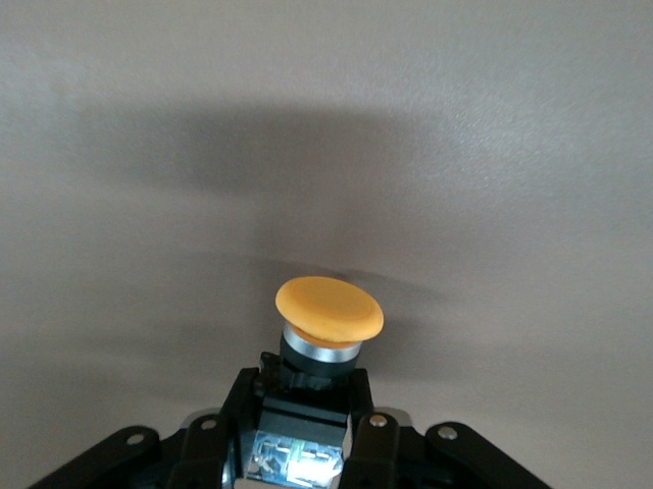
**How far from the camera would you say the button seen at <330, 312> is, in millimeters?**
139

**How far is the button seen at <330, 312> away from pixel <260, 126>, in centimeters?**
8

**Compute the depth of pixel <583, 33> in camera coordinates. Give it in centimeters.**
14

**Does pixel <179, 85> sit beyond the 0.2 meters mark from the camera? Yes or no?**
no

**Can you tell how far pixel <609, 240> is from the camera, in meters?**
0.16

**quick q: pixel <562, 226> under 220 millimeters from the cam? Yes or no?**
yes

